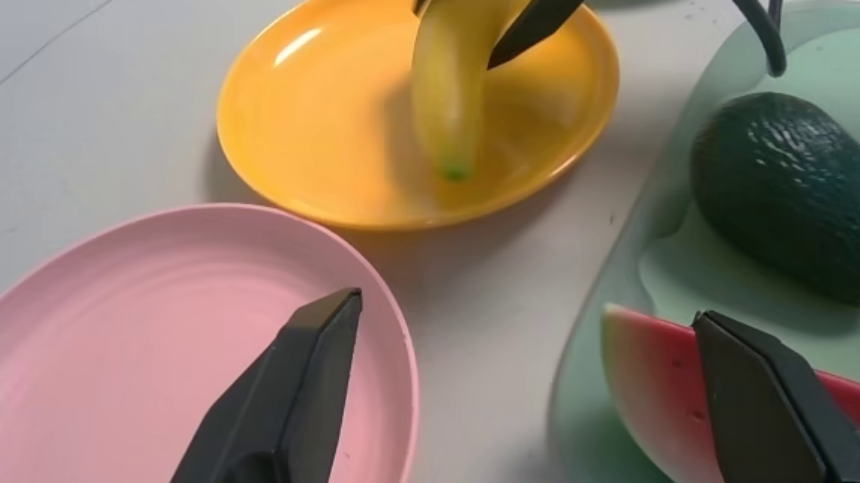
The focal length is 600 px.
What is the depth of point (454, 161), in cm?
25.6
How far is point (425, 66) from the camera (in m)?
0.257
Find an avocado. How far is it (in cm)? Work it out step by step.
Location: (785, 185)
Edges: (764, 262), (849, 135)
Apparent size = sqrt((849 - 764)^2 + (262 - 135)^2) = 153 px
Actual size: about 4.7 cm
Depth = focal length * actual size / apparent size = 600 * 4.7 / 153 = 18.4 cm
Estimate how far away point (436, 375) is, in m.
0.221
